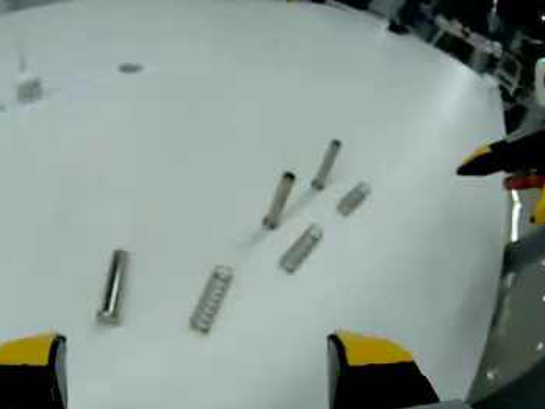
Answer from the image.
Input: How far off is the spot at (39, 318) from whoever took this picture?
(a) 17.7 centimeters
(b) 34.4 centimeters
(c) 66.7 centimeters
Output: a
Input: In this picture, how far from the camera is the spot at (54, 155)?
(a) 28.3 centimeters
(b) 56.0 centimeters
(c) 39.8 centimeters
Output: a
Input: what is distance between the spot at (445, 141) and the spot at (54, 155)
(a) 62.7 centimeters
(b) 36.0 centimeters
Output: a
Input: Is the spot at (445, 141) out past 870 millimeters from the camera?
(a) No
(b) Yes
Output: a
